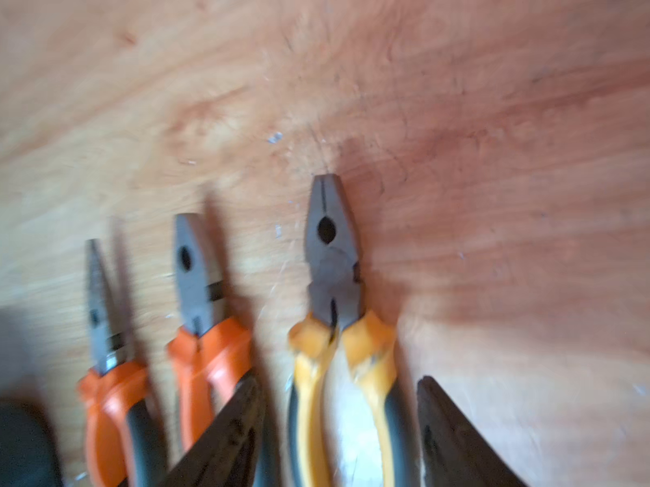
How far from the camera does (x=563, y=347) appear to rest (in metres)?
0.10

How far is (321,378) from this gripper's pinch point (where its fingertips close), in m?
0.03

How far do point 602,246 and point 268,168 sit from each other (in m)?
0.14

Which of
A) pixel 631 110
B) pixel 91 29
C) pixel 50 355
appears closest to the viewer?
pixel 631 110

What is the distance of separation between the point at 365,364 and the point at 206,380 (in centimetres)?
9.4

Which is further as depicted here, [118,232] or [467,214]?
[118,232]

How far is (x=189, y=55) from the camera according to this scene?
15.4cm

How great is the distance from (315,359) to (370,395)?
0.083ft

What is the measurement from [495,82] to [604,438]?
130mm

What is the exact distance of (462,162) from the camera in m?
0.11

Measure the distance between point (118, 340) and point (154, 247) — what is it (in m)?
0.06

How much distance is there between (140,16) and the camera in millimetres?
165

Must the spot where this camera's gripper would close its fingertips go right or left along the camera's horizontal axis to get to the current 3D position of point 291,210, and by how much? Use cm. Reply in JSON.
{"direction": "left", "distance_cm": 2.2}

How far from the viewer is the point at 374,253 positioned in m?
0.12

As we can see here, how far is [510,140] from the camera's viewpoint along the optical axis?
0.329 feet

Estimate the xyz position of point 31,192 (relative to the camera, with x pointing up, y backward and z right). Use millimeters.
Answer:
(36, -217, -220)

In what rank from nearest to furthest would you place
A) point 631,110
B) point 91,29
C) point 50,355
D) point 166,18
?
point 631,110 → point 166,18 → point 91,29 → point 50,355

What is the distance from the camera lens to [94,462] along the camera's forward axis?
7.21 inches

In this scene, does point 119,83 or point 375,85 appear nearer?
point 375,85

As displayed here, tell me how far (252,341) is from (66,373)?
17.3cm

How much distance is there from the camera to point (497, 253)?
0.10m

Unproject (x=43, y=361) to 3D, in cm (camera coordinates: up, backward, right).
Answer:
(-8.6, -22.6, -21.8)

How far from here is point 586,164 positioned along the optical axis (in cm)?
9.2

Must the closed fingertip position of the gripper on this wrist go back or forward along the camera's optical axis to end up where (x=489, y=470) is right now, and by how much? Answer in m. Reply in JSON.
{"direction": "back", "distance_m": 0.038}

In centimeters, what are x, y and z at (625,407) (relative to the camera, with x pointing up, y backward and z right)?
(-5.5, -9.3, 10.8)

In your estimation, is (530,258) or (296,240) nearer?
(530,258)

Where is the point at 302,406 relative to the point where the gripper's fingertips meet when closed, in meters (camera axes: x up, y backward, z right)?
(-0.018, -0.026, -0.015)
